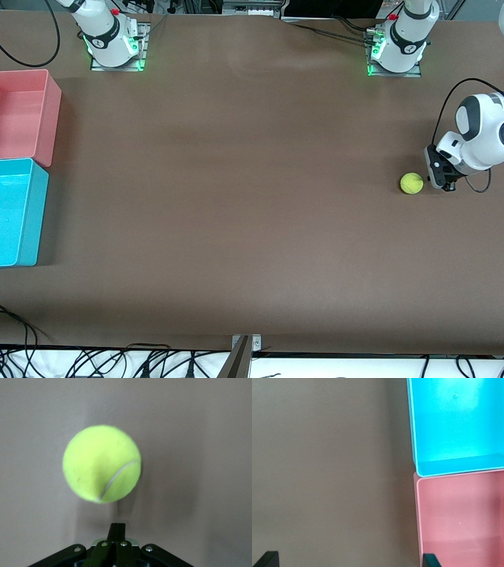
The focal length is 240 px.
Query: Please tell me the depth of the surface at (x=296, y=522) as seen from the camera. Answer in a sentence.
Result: It's about 25.3 in away.
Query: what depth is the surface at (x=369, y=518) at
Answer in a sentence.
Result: That's 25.3 in.
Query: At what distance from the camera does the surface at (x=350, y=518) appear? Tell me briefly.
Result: Depth: 25.3 in.
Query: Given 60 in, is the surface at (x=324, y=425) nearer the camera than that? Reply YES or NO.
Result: YES
